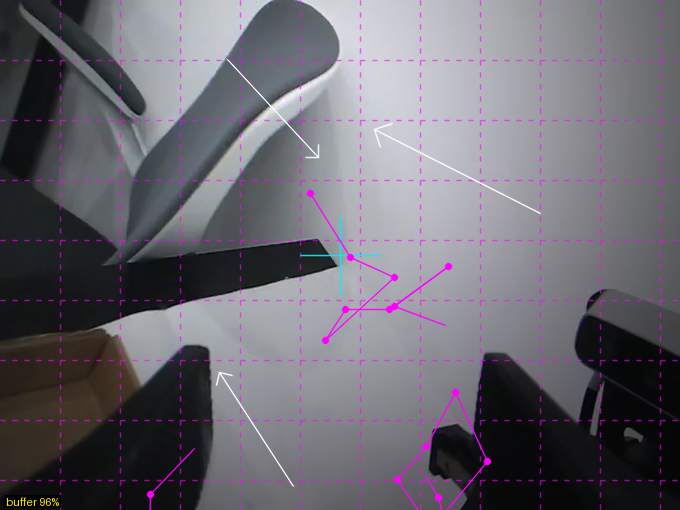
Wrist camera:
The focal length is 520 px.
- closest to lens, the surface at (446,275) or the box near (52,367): the box near (52,367)
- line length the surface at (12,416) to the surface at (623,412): 36.9 cm
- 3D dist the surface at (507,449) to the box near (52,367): 37.2 cm
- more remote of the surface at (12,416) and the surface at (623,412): the surface at (12,416)
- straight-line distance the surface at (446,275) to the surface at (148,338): 31.3 cm
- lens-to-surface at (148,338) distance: 47.0 cm
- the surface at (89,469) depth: 8.7 cm
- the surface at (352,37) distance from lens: 63.2 cm
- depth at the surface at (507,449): 12.3 cm
